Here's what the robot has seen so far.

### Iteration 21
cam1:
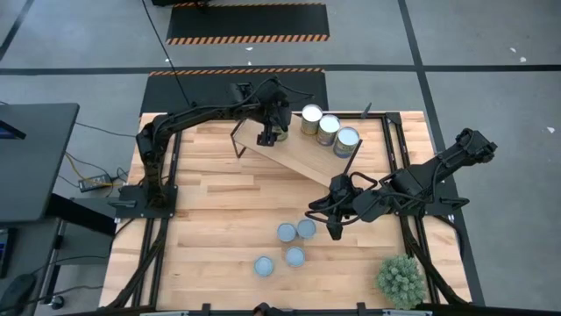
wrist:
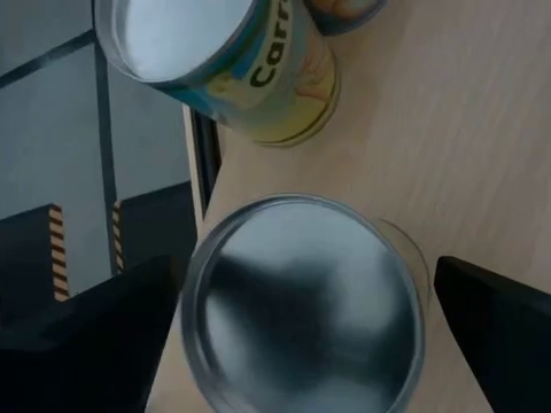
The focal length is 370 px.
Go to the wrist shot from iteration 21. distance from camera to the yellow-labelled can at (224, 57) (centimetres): 12.1

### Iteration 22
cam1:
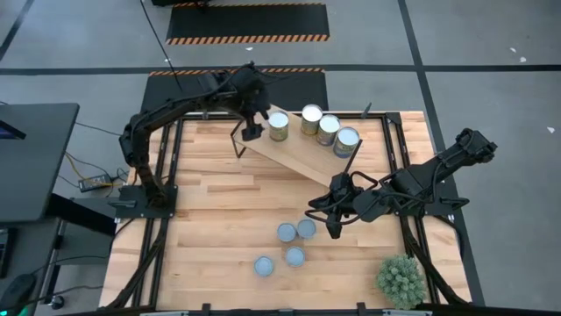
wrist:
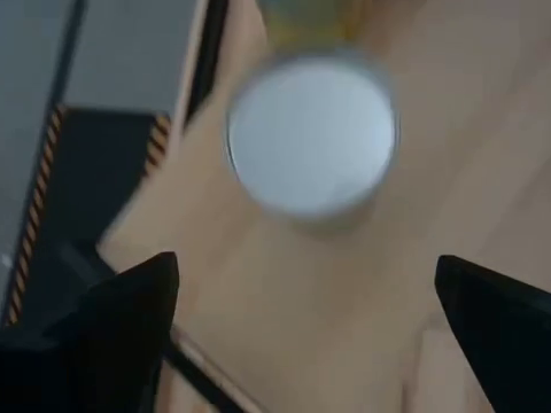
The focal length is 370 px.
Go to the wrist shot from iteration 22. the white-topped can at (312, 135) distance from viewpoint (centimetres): 14.0

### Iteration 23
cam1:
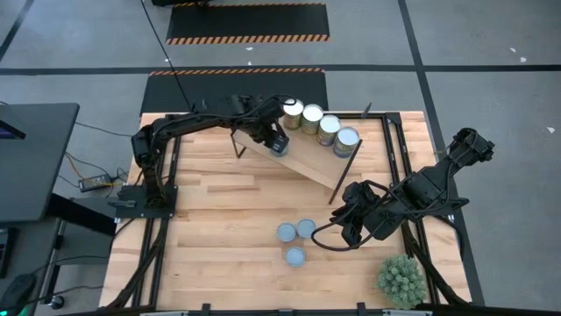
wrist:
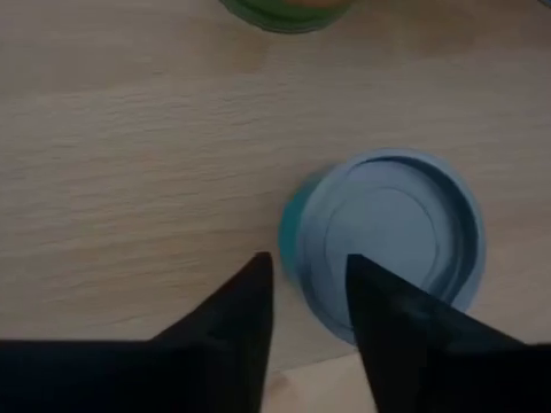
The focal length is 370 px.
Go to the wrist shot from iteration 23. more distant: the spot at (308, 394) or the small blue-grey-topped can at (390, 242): spot at (308, 394)
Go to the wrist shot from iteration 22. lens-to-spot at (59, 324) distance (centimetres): 6.4
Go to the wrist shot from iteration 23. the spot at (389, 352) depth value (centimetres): 7.5
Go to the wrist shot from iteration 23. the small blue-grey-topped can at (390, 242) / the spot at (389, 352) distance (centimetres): 4.0
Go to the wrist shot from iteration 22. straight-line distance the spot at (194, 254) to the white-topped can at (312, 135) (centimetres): 13.4
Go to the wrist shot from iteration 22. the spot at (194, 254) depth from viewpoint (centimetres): 24.2
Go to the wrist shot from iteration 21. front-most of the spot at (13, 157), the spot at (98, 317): spot at (98, 317)
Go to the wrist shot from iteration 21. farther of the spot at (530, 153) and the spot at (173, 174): spot at (173, 174)
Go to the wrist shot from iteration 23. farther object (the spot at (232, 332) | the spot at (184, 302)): spot at (184, 302)
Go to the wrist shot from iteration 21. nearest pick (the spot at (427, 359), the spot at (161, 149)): spot at (427, 359)
